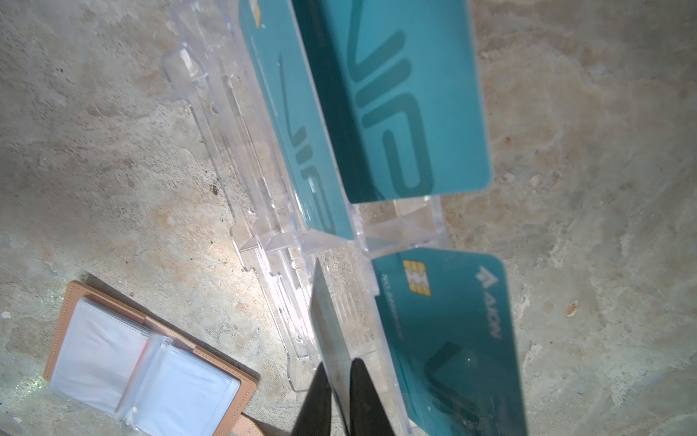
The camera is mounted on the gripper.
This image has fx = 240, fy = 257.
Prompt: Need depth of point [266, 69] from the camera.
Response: 8.9 cm

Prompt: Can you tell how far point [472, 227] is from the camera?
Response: 16.4 cm

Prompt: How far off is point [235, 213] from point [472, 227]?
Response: 16.3 cm

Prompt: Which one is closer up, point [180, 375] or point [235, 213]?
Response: Point [235, 213]

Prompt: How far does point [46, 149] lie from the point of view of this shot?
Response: 16.8 cm

